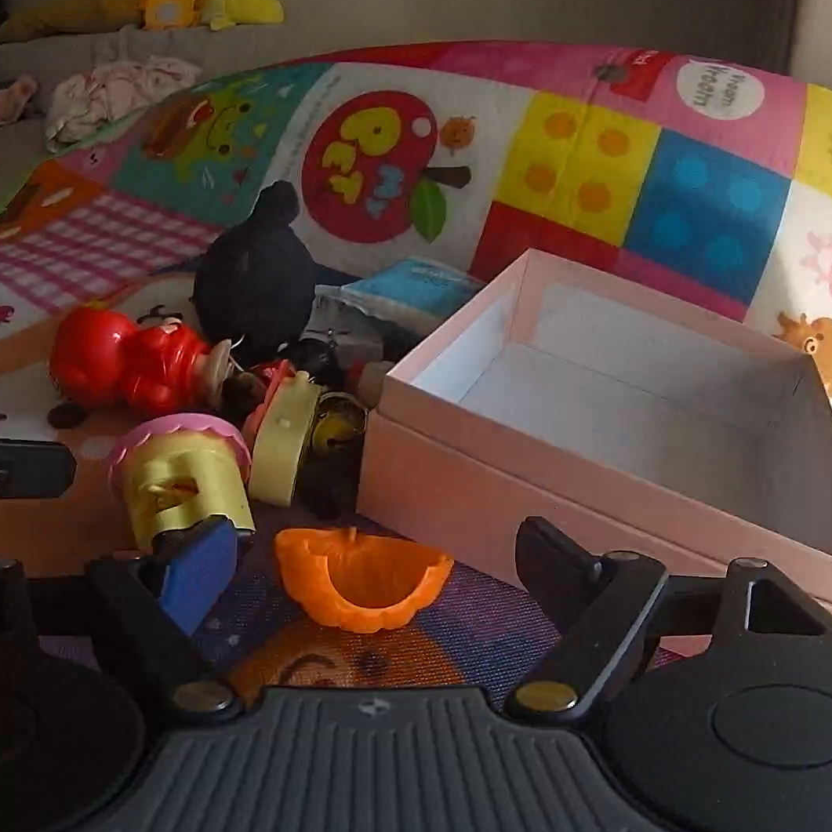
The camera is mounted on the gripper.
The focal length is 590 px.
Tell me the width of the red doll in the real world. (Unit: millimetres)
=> Somewhere near 39 mm.
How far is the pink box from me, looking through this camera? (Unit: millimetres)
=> It's roughly 331 mm from the lens.
